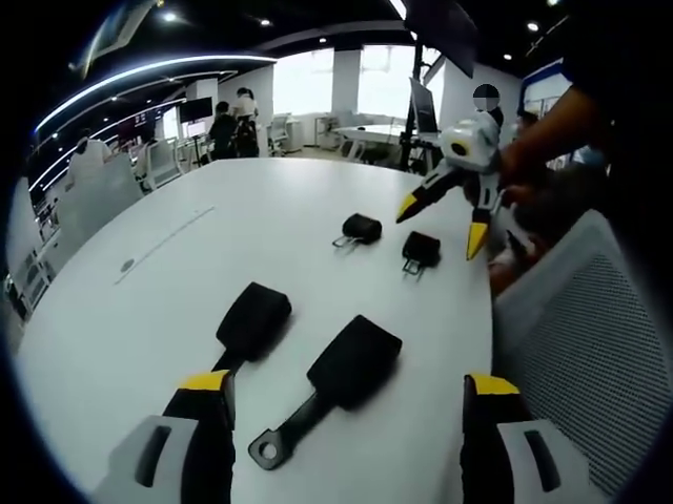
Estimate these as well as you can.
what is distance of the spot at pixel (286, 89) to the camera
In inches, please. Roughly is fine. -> 149 inches
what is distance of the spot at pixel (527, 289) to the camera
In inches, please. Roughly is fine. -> 8 inches
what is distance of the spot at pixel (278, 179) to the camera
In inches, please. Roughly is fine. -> 22 inches
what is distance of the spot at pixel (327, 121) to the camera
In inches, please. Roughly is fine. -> 158 inches
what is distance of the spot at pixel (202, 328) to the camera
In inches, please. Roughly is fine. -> 8 inches
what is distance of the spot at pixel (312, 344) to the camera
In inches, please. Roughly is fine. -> 8 inches
